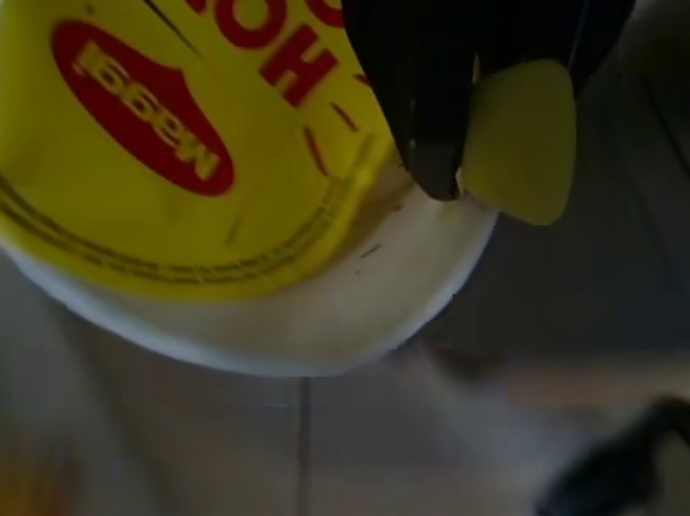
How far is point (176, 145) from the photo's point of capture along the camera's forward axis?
0.11m

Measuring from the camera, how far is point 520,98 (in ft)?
0.24

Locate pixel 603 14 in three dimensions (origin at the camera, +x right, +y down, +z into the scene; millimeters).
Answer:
(27, -25, 70)

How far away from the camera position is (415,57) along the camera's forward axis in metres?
0.07

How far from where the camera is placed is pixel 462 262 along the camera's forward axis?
0.338ft

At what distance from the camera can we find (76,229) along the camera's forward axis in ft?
0.32

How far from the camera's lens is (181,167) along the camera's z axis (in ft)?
0.35

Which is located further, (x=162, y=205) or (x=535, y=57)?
(x=162, y=205)

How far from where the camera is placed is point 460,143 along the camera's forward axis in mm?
79

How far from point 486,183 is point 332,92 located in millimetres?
41

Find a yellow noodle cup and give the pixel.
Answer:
(105, 78)

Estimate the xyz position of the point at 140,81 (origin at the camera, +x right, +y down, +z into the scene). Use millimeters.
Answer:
(-29, -25, 101)

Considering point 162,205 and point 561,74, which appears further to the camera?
point 162,205

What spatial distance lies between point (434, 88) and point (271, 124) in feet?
0.15

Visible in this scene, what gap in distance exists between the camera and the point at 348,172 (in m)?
0.12

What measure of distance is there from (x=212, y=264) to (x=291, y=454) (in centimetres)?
56.5

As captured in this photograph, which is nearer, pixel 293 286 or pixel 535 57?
pixel 535 57
